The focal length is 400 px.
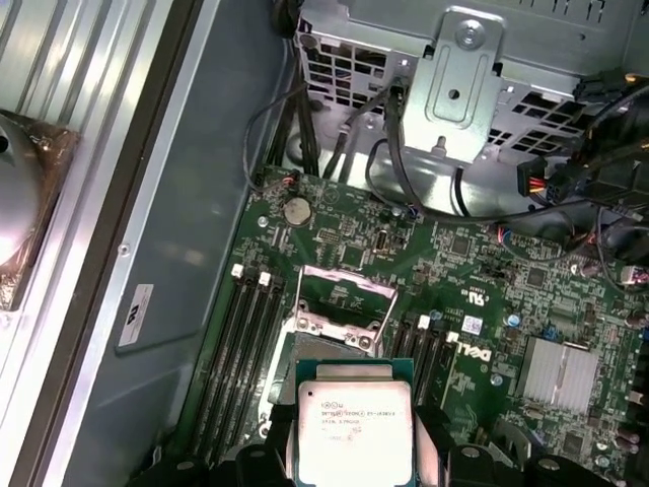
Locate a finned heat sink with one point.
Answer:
(555,373)

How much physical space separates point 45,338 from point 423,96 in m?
0.34

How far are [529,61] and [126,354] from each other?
0.27m

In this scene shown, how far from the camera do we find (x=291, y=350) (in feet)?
0.96

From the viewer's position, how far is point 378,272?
29.7 centimetres

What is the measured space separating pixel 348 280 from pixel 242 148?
0.12m

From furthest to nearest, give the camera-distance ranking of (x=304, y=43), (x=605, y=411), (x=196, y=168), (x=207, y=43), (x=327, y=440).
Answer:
(x=605, y=411), (x=304, y=43), (x=196, y=168), (x=207, y=43), (x=327, y=440)

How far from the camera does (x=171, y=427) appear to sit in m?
0.29

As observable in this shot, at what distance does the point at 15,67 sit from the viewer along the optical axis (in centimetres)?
35.5

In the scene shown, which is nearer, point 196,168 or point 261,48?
point 196,168

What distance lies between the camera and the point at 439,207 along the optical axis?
12.30 inches

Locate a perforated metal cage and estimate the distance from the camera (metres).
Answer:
[347, 71], 0.266 metres

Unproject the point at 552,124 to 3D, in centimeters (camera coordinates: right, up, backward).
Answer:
(14.6, 8.0, -25.5)

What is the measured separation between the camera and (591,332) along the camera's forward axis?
0.924 ft

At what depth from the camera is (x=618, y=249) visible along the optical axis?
291mm

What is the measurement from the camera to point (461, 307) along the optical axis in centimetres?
29.1

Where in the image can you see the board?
(488, 293)

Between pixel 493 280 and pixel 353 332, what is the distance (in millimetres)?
109

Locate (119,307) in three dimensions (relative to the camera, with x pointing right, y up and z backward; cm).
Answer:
(-7.9, -2.3, -15.4)

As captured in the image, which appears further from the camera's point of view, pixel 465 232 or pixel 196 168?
pixel 465 232
